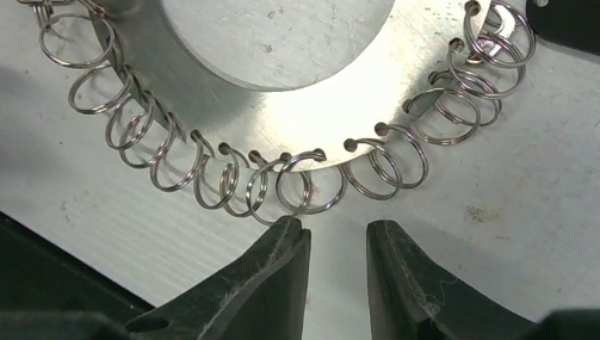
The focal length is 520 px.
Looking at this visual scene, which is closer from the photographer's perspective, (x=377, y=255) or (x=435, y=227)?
(x=377, y=255)

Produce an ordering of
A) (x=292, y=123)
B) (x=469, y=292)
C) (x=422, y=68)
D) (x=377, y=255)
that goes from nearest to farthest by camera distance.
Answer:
1. (x=469, y=292)
2. (x=377, y=255)
3. (x=422, y=68)
4. (x=292, y=123)

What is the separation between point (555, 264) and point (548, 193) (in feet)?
0.08

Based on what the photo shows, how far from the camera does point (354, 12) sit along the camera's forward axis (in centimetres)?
16.4

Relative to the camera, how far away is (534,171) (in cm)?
15.9

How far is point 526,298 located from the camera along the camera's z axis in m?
0.17

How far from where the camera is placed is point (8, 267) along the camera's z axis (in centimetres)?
22.7

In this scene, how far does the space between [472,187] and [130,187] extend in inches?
4.94

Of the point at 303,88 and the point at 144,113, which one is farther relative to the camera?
the point at 144,113

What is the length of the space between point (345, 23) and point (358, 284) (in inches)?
3.56

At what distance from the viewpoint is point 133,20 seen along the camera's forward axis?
0.18 m

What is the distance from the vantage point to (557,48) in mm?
150

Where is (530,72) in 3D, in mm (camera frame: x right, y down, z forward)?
(71, -30, 153)

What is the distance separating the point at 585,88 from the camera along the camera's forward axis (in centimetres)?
15.0

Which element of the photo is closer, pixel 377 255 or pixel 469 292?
pixel 469 292

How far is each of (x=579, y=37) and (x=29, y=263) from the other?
222 mm

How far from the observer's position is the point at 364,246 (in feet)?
0.59

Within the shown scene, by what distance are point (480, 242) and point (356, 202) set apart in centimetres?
4.4

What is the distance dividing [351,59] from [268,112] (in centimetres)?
3.4

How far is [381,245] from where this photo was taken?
0.12 metres

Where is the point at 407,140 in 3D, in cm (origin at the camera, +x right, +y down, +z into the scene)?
(3.5, -1.0, 16.7)

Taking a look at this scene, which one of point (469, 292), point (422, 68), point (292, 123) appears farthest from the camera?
point (292, 123)

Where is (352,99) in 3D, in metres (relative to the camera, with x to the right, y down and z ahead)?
(0.017, -0.023, 0.167)
